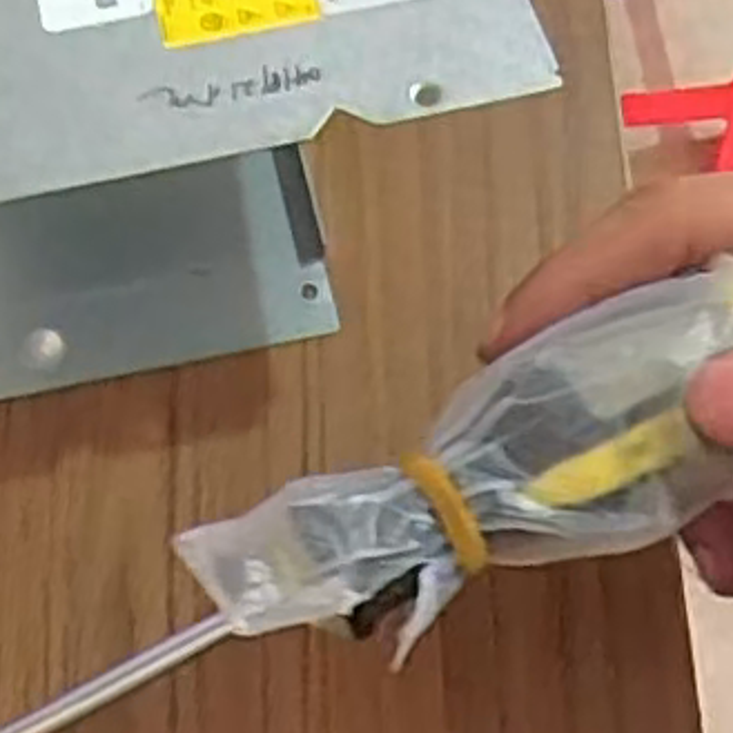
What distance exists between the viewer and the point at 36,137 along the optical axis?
0.255 metres

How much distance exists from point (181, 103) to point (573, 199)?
5.52 inches

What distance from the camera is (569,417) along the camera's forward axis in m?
0.234

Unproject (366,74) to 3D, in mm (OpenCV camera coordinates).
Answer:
(0, -62, 266)

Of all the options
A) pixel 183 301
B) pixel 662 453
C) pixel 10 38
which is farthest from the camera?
pixel 183 301

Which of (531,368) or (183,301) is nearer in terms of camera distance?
(531,368)

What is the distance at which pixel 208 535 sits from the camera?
23.8 cm

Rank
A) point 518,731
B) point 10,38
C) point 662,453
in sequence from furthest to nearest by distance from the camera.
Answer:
point 518,731
point 10,38
point 662,453

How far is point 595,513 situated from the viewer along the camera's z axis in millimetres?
237

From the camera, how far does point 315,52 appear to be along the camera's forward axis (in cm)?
26.7

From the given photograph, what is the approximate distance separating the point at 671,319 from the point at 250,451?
13.2cm

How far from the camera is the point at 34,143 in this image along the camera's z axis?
25.5 centimetres

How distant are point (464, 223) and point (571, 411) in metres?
0.133

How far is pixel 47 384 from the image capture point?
0.331 metres

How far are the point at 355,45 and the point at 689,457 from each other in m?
0.110

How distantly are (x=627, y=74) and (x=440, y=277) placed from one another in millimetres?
908

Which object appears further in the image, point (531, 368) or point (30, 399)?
point (30, 399)

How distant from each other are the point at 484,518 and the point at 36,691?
0.431 ft

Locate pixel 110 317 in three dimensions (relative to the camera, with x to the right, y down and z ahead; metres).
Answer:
(-0.070, -0.013, 0.340)

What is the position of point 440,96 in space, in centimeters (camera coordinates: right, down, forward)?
(1.5, -5.6, 26.3)

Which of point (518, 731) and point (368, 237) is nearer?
point (518, 731)

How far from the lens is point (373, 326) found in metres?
0.347

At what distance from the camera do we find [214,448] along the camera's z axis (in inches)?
12.95
